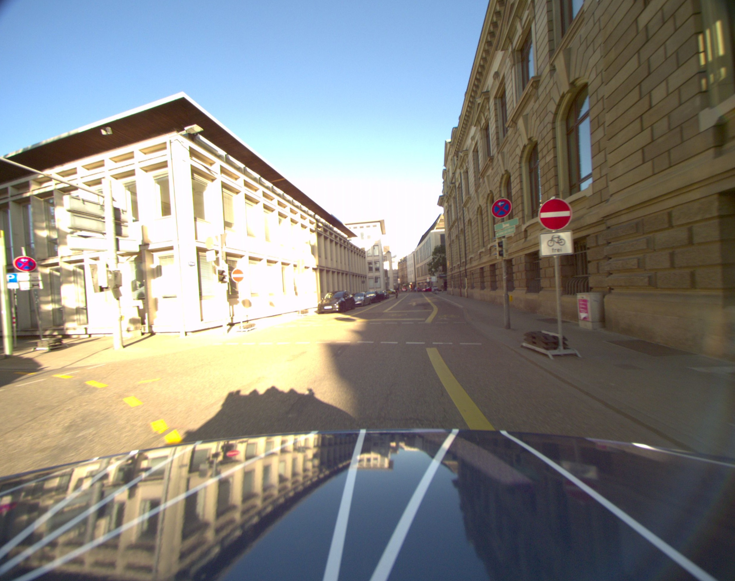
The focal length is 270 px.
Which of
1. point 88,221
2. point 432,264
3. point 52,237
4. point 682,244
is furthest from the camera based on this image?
point 432,264

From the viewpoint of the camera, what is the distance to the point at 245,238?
1576 centimetres

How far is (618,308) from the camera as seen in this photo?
21.7 ft

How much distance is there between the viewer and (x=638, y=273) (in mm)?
6038

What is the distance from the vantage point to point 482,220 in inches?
883

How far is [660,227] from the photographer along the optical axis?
18.0ft

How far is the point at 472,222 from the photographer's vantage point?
85.6ft

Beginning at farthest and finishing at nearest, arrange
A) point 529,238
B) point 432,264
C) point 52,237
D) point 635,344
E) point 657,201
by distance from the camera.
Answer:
point 432,264 > point 52,237 > point 529,238 > point 635,344 > point 657,201

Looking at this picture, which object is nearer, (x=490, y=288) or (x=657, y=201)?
(x=657, y=201)

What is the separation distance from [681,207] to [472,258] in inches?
834

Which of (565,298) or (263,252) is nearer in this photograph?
(565,298)

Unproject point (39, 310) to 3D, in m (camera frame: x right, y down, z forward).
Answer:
(-18.35, 1.13, 14.98)

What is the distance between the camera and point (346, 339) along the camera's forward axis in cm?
924

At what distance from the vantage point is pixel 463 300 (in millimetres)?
25361

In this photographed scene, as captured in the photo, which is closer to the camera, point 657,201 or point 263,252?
point 657,201

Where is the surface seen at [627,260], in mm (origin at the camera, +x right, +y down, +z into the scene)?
(5965, -683, 6380)

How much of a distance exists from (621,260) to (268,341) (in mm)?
10611

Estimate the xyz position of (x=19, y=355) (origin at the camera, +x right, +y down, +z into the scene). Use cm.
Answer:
(-1358, 252, 1040)

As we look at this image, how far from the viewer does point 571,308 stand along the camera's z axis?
9.03 metres

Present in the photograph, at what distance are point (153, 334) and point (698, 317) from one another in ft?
56.3

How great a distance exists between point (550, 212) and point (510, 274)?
1206 centimetres

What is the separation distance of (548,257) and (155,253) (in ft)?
49.0

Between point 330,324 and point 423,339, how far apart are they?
6543 millimetres
